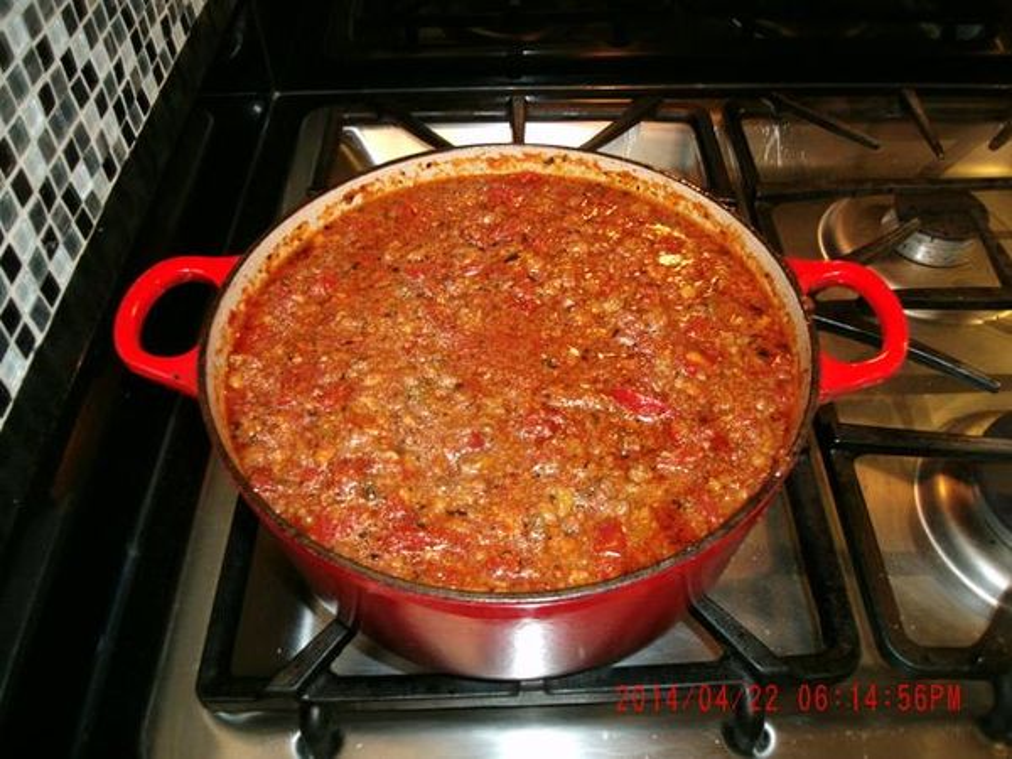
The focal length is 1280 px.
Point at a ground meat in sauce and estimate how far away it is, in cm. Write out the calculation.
Pixel: (508, 385)
Edge pixels: (230, 390), (796, 375)
Apparent size = √((796 − 230)² + (390 − 375)²) = 566 px
Real size ≈ 27.4 cm
Depth = focal length × real size / apparent size = 1280 × 27.4 / 566 = 62.0 cm
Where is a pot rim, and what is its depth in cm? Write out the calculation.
Pixel: (542, 594)
Edge pixels: (208, 417), (815, 402)
Apparent size = √((815 − 208)² + (417 − 402)²) = 607 px
Real size ≈ 25.0 cm
Depth = focal length × real size / apparent size = 1280 × 25.0 / 607 = 52.7 cm
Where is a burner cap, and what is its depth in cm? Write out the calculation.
Pixel: (942, 213)
Edge pixels: (896, 204), (985, 218)
Apparent size = √((985 − 896)² + (218 − 204)²) = 90 px
Real size ≈ 5.3 cm
Depth = focal length × real size / apparent size = 1280 × 5.3 / 90 = 75.4 cm
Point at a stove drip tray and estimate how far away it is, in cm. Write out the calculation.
Pixel: (923, 248)
Edge pixels: (825, 209), (999, 280)
Apparent size = √((999 − 825)² + (280 − 209)²) = 188 px
Real size ≈ 11.1 cm
Depth = focal length × real size / apparent size = 1280 × 11.1 / 188 = 75.6 cm
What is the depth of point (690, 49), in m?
0.860
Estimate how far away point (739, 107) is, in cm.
81.4
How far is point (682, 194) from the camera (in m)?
0.679
